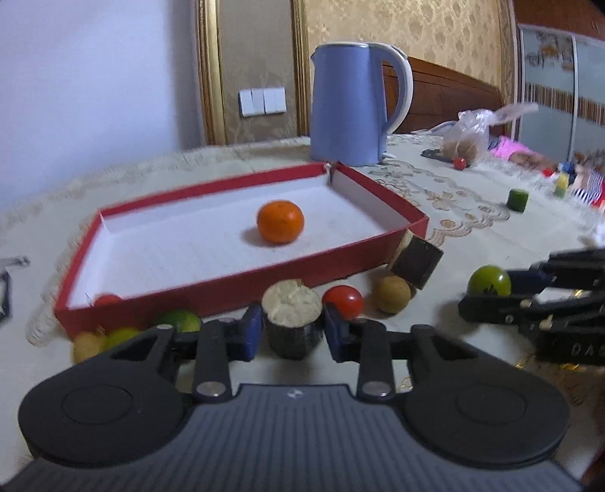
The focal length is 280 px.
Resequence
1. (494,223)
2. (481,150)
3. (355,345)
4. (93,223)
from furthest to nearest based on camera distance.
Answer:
(481,150), (494,223), (93,223), (355,345)

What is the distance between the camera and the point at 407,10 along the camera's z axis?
105.2 cm

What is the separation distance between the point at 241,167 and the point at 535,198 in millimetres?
554

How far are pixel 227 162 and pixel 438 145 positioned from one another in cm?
56.7

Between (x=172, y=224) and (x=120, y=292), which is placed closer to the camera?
(x=120, y=292)

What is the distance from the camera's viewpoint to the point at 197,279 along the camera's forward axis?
0.730 feet

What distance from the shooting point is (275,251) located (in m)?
0.26

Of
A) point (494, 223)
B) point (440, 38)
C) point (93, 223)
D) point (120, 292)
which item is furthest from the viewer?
point (440, 38)

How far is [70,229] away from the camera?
0.32 meters

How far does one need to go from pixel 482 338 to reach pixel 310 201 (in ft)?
0.82

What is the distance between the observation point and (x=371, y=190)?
1.038ft

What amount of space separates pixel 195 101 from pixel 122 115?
0.871 ft

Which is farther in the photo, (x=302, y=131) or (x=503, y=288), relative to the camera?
(x=302, y=131)

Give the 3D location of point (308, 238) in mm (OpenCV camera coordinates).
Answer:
(14, -1, 274)

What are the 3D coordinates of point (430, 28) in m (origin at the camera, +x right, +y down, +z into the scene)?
(0.808, -1.247, 1.175)

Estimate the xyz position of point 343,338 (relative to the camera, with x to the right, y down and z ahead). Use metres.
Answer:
(0.018, 0.037, 0.100)

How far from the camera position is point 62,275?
226mm

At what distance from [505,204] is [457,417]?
42.7cm

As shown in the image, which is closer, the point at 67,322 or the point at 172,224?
the point at 67,322

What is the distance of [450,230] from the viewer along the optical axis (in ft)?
0.92

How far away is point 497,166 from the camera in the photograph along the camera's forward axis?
0.53 meters

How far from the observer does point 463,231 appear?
27.8cm

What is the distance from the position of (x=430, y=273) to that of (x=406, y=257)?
2.2 cm
